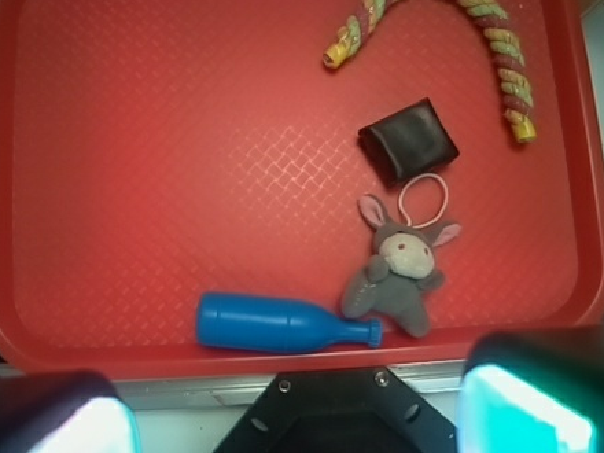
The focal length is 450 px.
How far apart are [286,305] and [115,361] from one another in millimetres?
112

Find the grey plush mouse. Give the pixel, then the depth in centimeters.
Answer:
(398,272), 26.5 centimeters

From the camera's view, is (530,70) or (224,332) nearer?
(224,332)

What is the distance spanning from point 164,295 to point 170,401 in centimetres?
6.8

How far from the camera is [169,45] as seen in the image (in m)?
0.309

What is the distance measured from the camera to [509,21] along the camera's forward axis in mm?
304

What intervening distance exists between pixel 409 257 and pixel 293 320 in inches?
3.07

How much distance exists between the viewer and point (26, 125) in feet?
0.985

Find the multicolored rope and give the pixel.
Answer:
(460, 2)

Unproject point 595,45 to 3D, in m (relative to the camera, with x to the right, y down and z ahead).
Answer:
(0.218, -0.135, 0.325)

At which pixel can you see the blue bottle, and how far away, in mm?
(273, 324), 267 mm

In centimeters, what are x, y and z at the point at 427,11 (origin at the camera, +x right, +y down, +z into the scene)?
(8.8, -15.0, 31.5)

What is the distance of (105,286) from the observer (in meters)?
0.290

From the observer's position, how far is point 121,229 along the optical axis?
0.965ft

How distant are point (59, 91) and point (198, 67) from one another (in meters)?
0.096

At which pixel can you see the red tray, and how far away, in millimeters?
(157, 125), 302 millimeters

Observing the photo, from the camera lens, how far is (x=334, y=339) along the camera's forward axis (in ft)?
0.894

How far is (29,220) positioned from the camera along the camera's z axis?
0.962ft

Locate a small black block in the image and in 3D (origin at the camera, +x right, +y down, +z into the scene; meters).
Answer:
[407,139], at (0.065, -0.054, 0.284)

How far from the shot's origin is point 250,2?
31.3 centimetres
